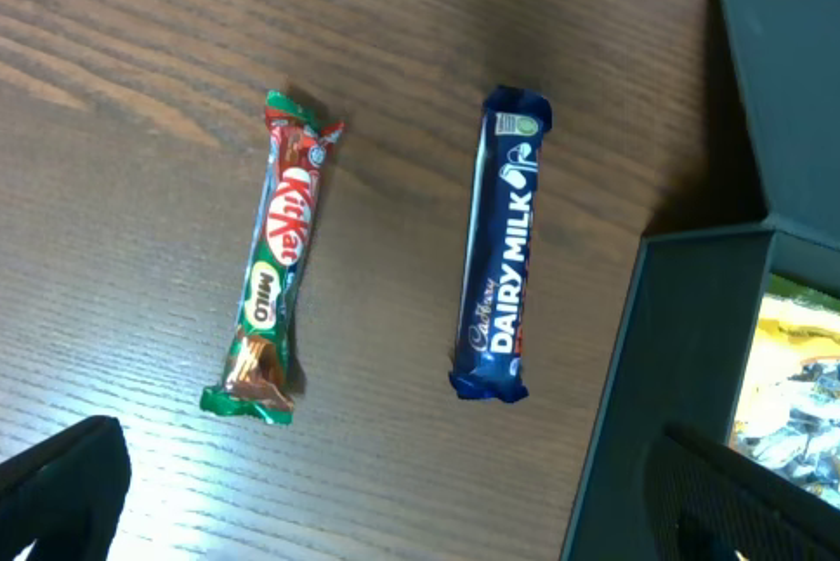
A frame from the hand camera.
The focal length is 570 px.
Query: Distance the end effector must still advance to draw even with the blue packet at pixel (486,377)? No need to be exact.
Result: around 0.13 m
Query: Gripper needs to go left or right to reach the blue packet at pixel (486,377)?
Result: right
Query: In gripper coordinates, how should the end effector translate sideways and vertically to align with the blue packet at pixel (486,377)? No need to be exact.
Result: 0.05 m right, 0.09 m down
